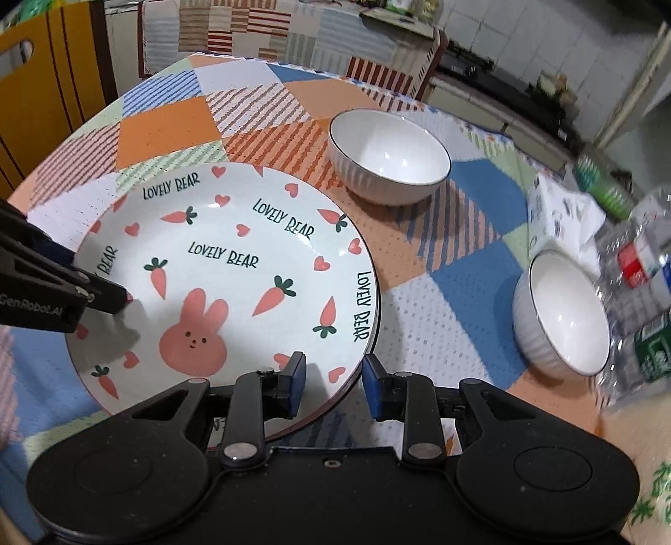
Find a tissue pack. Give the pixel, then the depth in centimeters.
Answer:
(561, 214), 29.1 centimeters

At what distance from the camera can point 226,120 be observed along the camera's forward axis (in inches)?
13.07

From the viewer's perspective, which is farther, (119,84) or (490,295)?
(119,84)

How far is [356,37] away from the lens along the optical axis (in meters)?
0.889

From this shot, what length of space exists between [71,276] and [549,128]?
4.941ft

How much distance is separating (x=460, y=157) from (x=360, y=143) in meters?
0.175

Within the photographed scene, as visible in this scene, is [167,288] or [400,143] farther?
[400,143]

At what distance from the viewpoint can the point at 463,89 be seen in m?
0.960

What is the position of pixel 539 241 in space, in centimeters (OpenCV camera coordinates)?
(23.4, -5.6, 29.4)

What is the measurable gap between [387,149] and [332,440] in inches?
11.26

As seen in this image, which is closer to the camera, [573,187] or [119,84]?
[573,187]

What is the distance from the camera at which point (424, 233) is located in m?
0.297

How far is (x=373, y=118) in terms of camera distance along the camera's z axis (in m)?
0.294

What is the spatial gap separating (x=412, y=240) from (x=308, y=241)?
0.115 m

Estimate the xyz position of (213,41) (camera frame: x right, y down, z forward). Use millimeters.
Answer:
(-517, -1094, 972)

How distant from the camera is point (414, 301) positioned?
0.841 feet

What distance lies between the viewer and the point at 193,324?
0.187 metres

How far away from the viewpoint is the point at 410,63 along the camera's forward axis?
926 millimetres
